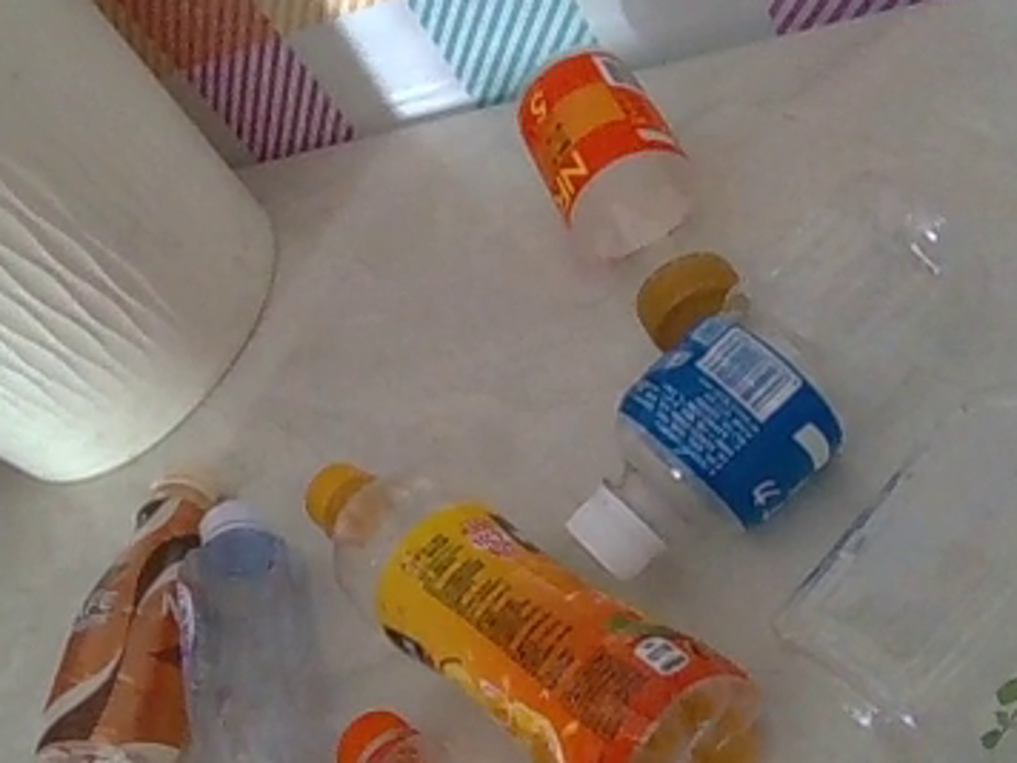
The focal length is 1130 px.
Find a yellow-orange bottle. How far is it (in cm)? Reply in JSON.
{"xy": [621, 701], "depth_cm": 32.2}
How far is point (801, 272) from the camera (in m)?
0.373
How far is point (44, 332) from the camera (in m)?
0.559
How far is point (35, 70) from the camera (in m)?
0.512
